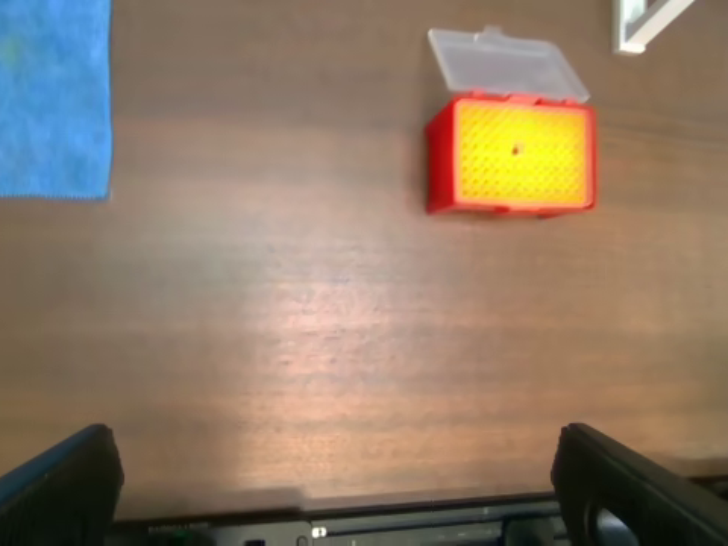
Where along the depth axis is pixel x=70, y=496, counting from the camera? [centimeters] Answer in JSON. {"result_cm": 8.0}
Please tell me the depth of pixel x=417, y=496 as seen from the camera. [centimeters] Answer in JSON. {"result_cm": 42.8}
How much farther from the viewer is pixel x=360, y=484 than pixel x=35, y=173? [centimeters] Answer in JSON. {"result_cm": 7.0}
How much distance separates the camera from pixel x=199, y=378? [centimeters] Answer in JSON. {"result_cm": 37.9}
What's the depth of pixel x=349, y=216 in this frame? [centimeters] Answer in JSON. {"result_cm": 41.7}
